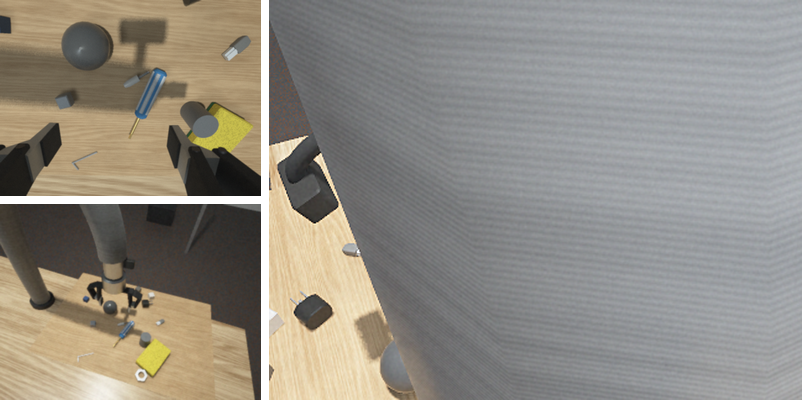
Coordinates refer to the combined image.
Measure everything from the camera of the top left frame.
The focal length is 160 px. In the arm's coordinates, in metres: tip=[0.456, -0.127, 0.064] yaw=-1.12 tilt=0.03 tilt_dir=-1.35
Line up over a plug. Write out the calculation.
Plug: pixel (134, 80)
Going straight down, the gripper lands at: (119, 88)
Gap right in the image ≈ 0.022 m
Gap up in the image ≈ 0.016 m
Image right, in the arm's axes = (cos(yaw), sin(yaw)) = (cos(-1.12), sin(-1.12)) = (0.436, -0.900)
Image up, in the arm's axes = (-sin(yaw), cos(yaw)) = (0.900, 0.436)
Move = gap right × image right + gap up × image up = 0.022 × (0.436, -0.900) + 0.016 × (0.900, 0.436) = (0.024, -0.013) m
New position = tip + move = (0.456, -0.127) + (0.024, -0.013) = (0.480, -0.140) m
Distance to move = √(0.024² + (-0.013)²) = 0.027 m
Lined up before the move (within 0.02 m)? 0.027 ≥ 0.02, so no
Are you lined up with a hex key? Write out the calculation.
Hex key: pixel (81, 159)
Going straight down, the gripper lands at: (119, 88)
Gap right in the image ≈ -0.067 m
Gap up in the image ≈ -0.133 m
Image right, in the arm's axes = (cos(yaw), sin(yaw)) = (cos(-1.12), sin(-1.12)) = (0.436, -0.900)
Image up, in the arm's axes = (-sin(yaw), cos(yaw)) = (0.900, 0.436)
Move = gap right × image right + gap up × image up = -0.067 × (0.436, -0.900) + (-0.133) × (0.900, 0.436) = (-0.149, 0.002) m
New position = tip + move = (0.456, -0.127) + (-0.149, 0.002) = (0.307, -0.125) m
Distance to move = √((-0.149)² + 0.002²) = 0.149 m
Lined up (within 0.02 m)? 0.149 ≥ 0.02, so no
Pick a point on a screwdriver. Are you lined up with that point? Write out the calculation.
Screwdriver: pixel (149, 96)
Going straight down, the gripper lands at: (119, 88)
Gap right in the image ≈ 0.044 m
Gap up in the image ≈ -0.005 m
Image right, in the arm's axes = (cos(yaw), sin(yaw)) = (cos(-1.12), sin(-1.12)) = (0.436, -0.900)
Image up, in the arm's axes = (-sin(yaw), cos(yaw)) = (0.900, 0.436)
Move = gap right × image right + gap up × image up = 0.044 × (0.436, -0.900) + (-0.005) × (0.900, 0.436) = (0.015, -0.042) m
New position = tip + move = (0.456, -0.127) + (0.015, -0.042) = (0.471, -0.169) m
Distance to move = √(0.015² + (-0.042)²) = 0.045 m
Lined up (within 0.02 m)? 0.045 ≥ 0.02, so no
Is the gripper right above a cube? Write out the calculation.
Cube: pixel (65, 100)
Going straight down, the gripper lands at: (119, 88)
Gap right in the image ≈ -0.077 m
Gap up in the image ≈ -0.014 m
Image right, in the arm's axes = (cos(yaw), sin(yaw)) = (cos(-1.12), sin(-1.12)) = (0.436, -0.900)
Image up, in the arm's axes = (-sin(yaw), cos(yaw)) = (0.900, 0.436)
Move = gap right × image right + gap up × image up = -0.077 × (0.436, -0.900) + (-0.014) × (0.900, 0.436) = (-0.046, 0.063) m
New position = tip + move = (0.456, -0.127) + (-0.046, 0.063) = (0.410, -0.064) m
Distance to move = √((-0.046)² + 0.063²) = 0.078 m
Lined up (within 0.02 m)? 0.078 ≥ 0.02, so no
